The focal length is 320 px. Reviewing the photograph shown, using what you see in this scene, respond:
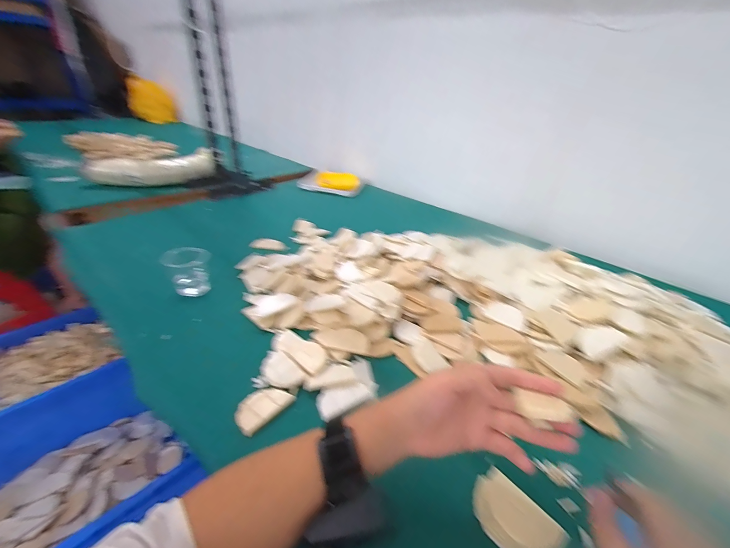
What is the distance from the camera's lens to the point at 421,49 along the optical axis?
44.53 inches

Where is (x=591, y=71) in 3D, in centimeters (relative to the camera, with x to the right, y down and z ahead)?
(64.4, -57.4, 90.2)

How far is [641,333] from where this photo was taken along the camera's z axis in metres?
0.49

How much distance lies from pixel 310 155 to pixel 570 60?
3.337 ft

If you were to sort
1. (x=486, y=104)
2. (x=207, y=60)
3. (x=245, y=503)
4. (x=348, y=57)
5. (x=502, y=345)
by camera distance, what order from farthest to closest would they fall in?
(x=348, y=57), (x=486, y=104), (x=207, y=60), (x=502, y=345), (x=245, y=503)

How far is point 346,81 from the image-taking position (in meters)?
1.35

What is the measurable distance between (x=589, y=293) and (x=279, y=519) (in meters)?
0.60

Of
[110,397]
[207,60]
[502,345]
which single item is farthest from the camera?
[207,60]

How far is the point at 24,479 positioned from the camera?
71.2 centimetres

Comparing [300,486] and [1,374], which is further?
[1,374]

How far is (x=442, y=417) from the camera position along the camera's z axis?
29.0 centimetres

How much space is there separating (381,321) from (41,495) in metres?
0.87

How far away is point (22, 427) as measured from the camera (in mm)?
723

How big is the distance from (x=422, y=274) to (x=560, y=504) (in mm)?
399

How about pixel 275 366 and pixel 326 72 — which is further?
pixel 326 72

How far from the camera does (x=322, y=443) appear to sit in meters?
0.29

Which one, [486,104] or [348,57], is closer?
[486,104]

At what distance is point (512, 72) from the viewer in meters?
1.01

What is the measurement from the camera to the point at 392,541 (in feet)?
1.20

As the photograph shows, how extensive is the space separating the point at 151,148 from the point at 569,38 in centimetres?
177.1

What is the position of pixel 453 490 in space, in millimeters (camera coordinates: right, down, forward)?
(104, 256, 375)

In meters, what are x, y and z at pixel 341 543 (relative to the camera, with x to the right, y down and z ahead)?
(-0.019, 0.218, 0.256)

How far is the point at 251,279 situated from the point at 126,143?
1370 mm
